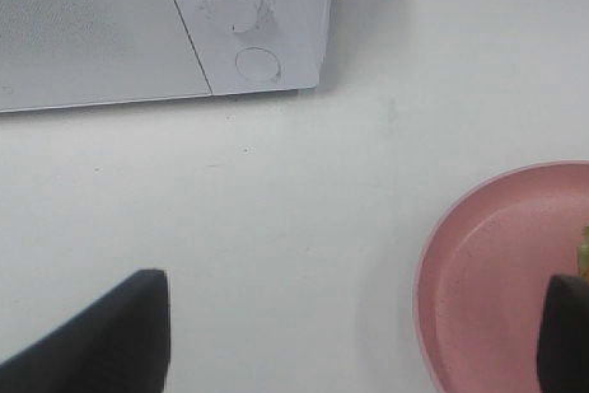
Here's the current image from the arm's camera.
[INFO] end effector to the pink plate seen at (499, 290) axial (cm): 23.1
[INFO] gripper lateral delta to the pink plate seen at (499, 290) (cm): right by 9.1
